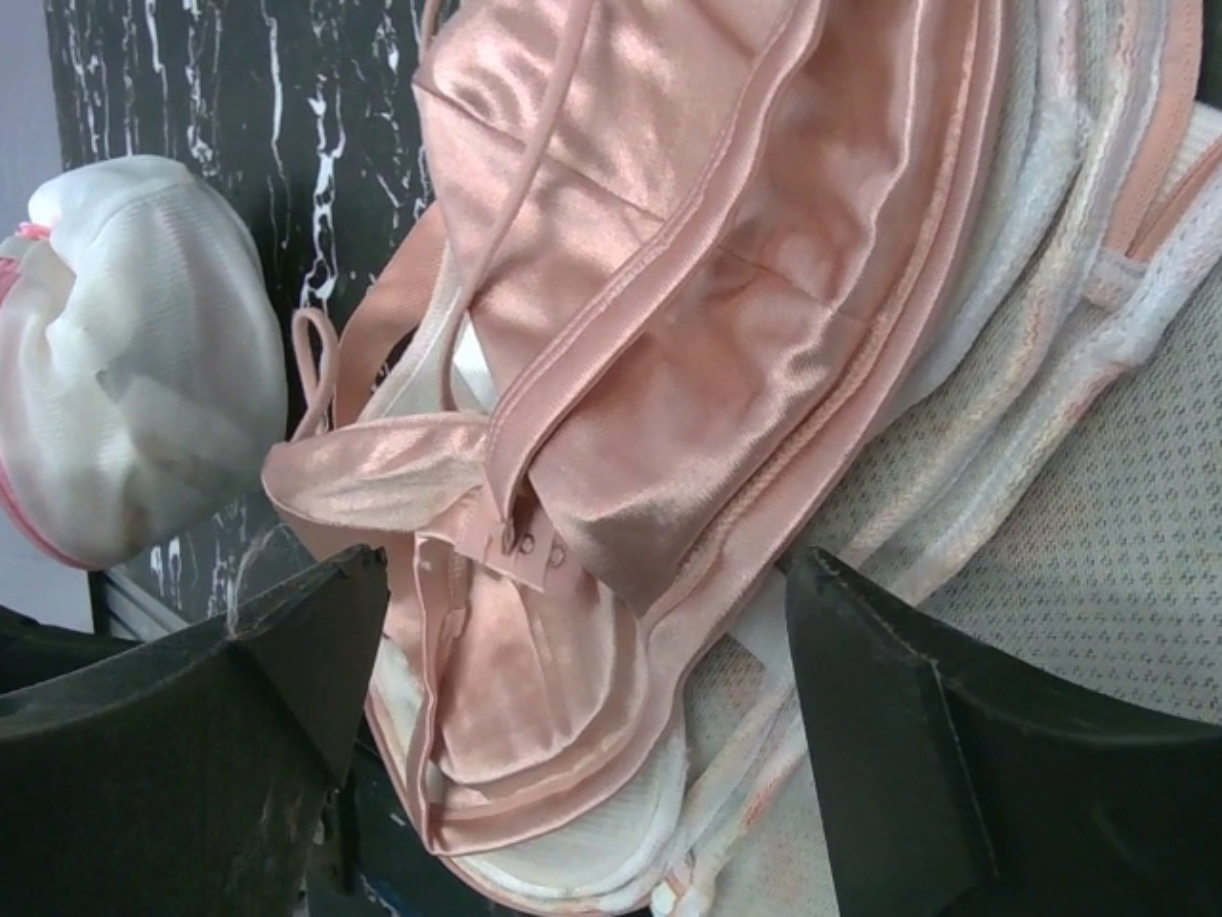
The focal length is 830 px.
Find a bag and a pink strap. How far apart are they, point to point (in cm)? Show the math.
Bag: at (119, 358), depth ~ 30.5 cm
Pink strap: at (602, 333), depth ~ 17.3 cm
Gap across the image ~ 18.4 cm
Depth gap = 30.5 - 17.3 = 13.2 cm
Straight-line distance = sqrt(gap across the image**2 + depth gap**2) = sqrt(18.4**2 + 13.2**2) = 22.6 cm
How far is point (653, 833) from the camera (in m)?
0.222
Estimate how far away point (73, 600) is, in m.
0.648
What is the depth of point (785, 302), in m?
0.154
